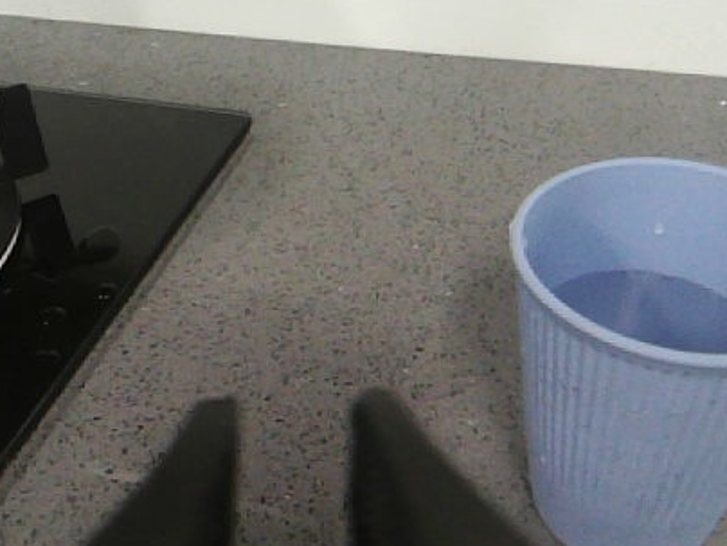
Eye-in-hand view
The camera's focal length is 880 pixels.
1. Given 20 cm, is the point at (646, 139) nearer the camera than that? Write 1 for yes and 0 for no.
0
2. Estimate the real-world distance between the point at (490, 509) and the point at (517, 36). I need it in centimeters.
The point at (517, 36) lies at a distance from the point at (490, 509) of about 49.3 cm.
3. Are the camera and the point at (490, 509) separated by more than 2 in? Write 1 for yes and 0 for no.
1
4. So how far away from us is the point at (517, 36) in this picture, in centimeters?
The point at (517, 36) lies at roughly 54.1 cm from the camera.
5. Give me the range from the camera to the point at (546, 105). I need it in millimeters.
The point at (546, 105) has a depth from the camera of 499 mm.
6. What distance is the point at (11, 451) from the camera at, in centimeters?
The estimated depth of the point at (11, 451) from the camera is 32.2 cm.
